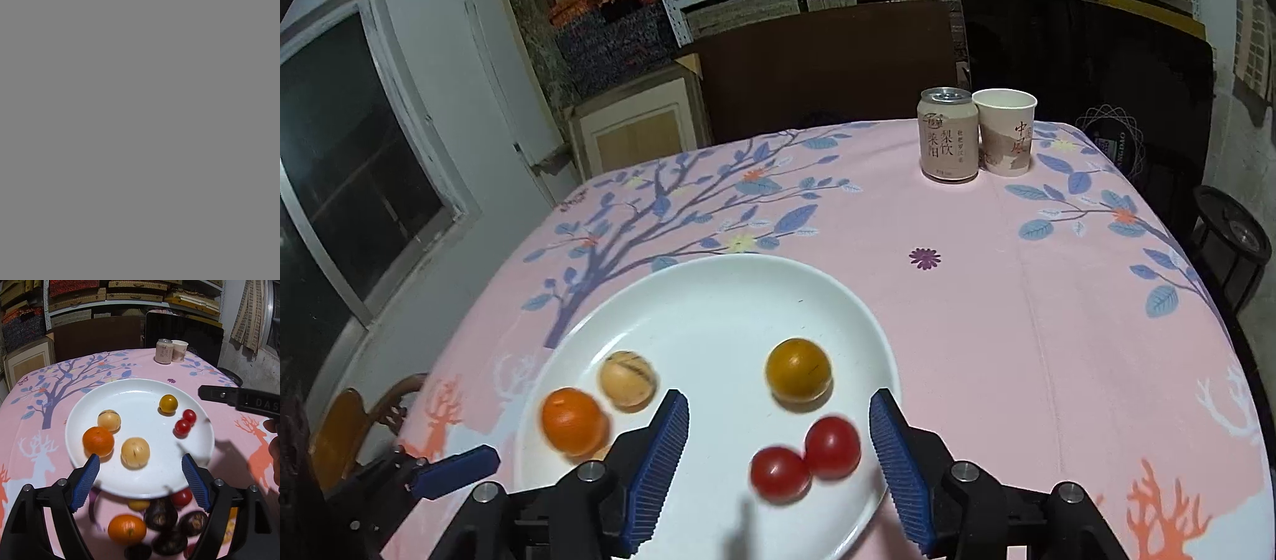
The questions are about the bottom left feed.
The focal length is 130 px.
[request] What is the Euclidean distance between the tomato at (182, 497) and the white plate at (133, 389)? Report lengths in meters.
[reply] 0.245 meters
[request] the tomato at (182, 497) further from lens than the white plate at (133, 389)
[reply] no
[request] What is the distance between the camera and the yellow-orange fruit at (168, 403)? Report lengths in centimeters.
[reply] 25.1 centimeters
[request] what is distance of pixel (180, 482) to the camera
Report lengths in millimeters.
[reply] 153 millimeters
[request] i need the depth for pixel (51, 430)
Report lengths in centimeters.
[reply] 23.1 centimeters
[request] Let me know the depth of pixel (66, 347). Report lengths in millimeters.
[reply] 954 millimeters
